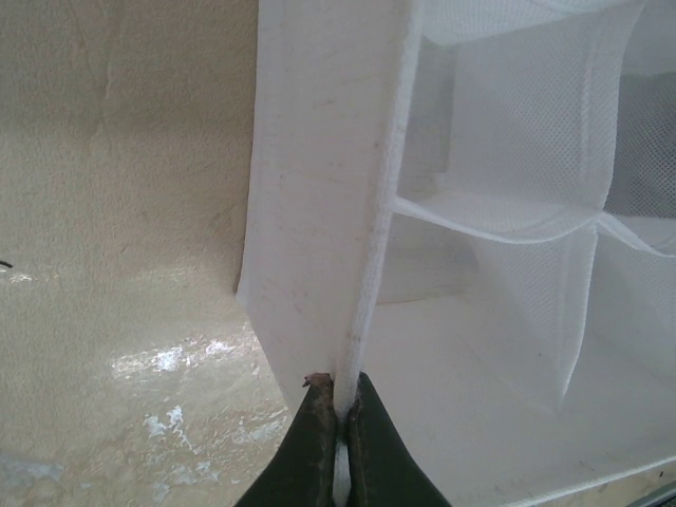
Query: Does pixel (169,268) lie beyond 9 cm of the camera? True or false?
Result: true
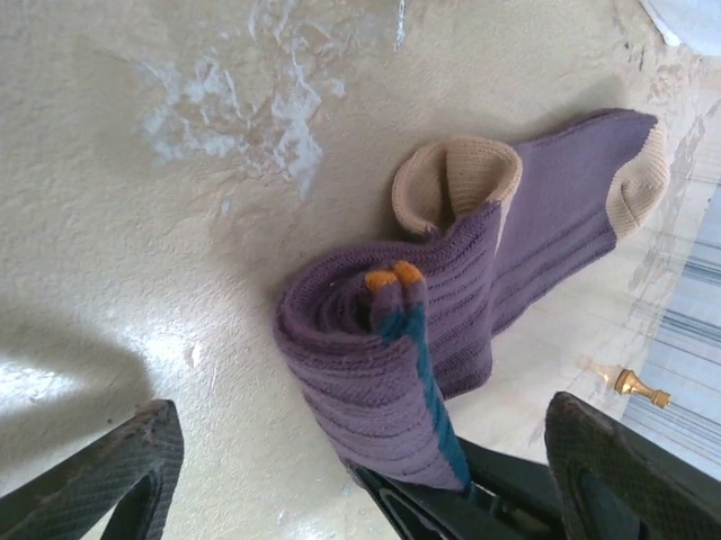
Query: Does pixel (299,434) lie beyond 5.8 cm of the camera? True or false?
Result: true
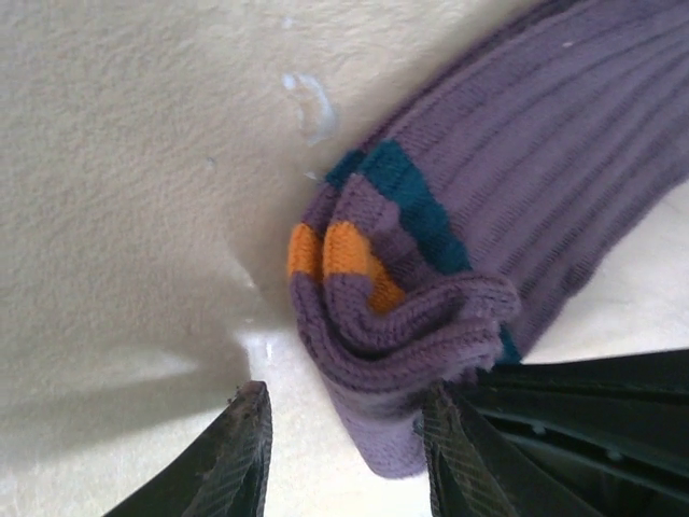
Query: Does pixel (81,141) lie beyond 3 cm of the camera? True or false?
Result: true
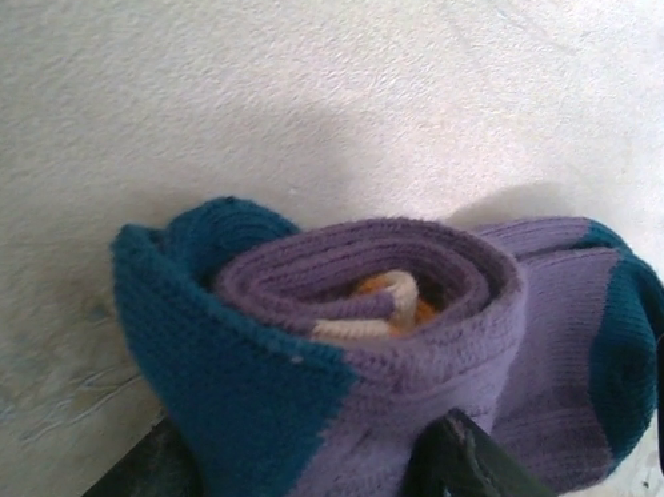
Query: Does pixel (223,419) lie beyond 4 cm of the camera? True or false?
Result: true
